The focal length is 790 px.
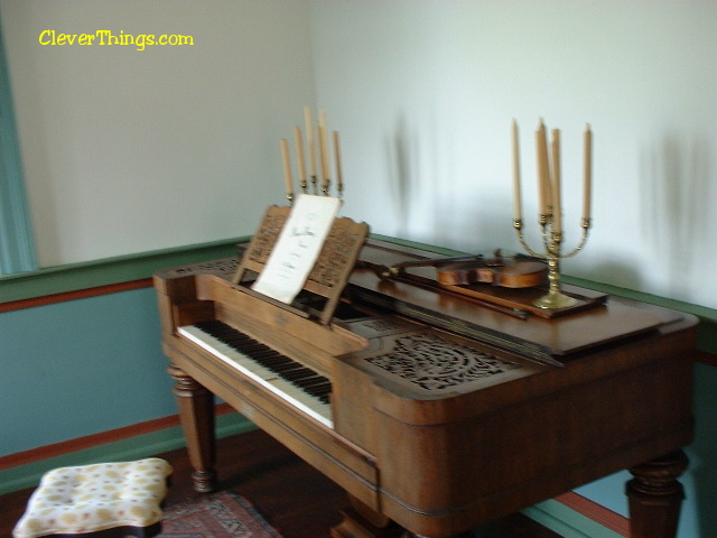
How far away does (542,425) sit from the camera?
157 cm

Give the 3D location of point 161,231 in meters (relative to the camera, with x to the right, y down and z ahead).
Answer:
(-0.79, -0.15, 3.19)

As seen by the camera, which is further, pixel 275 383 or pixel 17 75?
pixel 17 75

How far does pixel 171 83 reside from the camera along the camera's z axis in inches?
123

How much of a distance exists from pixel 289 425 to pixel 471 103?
1237 mm

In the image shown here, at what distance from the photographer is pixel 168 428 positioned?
3.28 metres

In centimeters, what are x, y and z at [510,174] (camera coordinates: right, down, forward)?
(47, -30, 246)

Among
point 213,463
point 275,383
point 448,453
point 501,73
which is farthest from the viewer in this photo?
point 213,463

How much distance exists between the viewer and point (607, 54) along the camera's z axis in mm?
2092

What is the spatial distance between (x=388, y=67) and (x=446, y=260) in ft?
3.47

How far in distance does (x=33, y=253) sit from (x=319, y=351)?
1.40 m

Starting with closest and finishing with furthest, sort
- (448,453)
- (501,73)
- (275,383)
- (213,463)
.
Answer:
(448,453), (275,383), (501,73), (213,463)

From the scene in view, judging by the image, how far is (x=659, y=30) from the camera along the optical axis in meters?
1.95

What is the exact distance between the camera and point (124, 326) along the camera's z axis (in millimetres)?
3135

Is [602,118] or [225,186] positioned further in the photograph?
[225,186]

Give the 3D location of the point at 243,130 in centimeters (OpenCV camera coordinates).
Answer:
(-48, -58, 332)

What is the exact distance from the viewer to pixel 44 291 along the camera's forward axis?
9.66ft

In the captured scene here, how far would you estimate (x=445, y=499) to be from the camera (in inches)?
58.8

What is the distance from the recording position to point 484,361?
164 cm

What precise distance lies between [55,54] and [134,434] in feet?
4.95

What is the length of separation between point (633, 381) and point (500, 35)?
1.23m

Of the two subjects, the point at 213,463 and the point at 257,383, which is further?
the point at 213,463

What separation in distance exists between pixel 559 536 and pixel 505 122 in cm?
130
